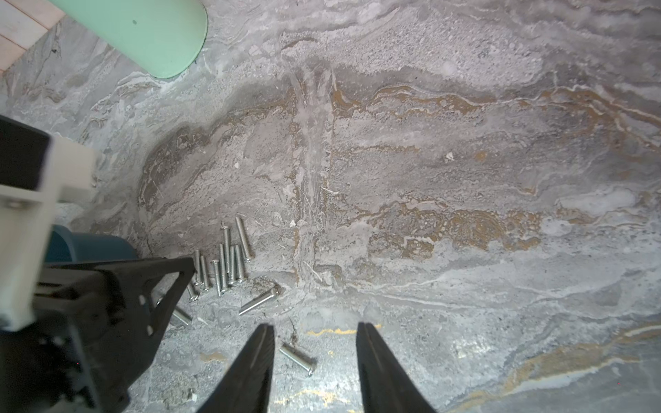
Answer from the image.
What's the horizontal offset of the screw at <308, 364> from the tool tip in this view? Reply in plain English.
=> Lining my fingers up with the screw at <308, 364> takes a sideways move of 0.009 meters to the left.
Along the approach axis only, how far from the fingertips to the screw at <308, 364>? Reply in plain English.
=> Depth-wise, along the approach, the screw at <308, 364> lies in front of the fingers by 0.057 meters.
